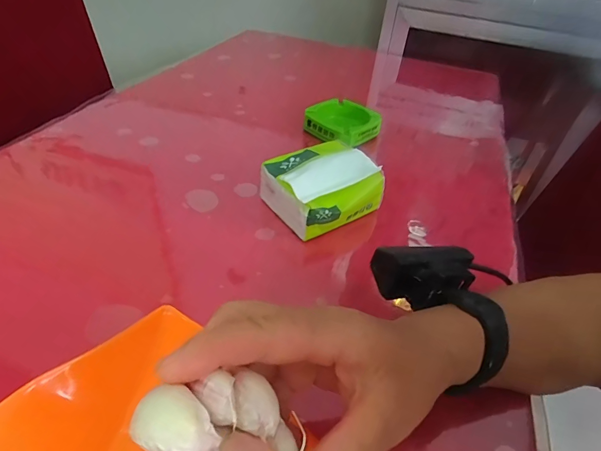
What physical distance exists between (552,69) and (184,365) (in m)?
1.002

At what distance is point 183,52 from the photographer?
1460 millimetres

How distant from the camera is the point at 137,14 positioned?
136.9 cm

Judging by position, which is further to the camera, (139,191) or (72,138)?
(72,138)

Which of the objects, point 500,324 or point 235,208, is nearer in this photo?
point 500,324

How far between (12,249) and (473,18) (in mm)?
884

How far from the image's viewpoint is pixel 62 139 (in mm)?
480

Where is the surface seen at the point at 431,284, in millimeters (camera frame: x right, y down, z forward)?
(84, 38, 236)

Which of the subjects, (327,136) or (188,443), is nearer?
(188,443)

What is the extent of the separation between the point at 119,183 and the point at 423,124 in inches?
30.90

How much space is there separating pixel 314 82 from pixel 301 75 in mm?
38

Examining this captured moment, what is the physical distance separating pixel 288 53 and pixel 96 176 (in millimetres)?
620

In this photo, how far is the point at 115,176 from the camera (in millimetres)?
429

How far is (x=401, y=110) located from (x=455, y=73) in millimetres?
147

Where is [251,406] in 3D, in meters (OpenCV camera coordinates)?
(-0.017, 0.062, 0.126)

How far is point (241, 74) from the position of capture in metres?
1.030

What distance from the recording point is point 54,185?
41.7 cm

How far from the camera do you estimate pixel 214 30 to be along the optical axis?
4.347 feet

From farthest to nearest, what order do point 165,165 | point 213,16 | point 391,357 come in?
point 213,16 > point 165,165 > point 391,357

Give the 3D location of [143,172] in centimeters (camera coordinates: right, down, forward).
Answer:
(-18.2, -6.1, 42.7)

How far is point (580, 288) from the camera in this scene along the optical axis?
281 millimetres

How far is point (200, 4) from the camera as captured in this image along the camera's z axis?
126.1cm

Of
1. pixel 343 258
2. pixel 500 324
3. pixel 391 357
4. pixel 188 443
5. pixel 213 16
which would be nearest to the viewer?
pixel 188 443
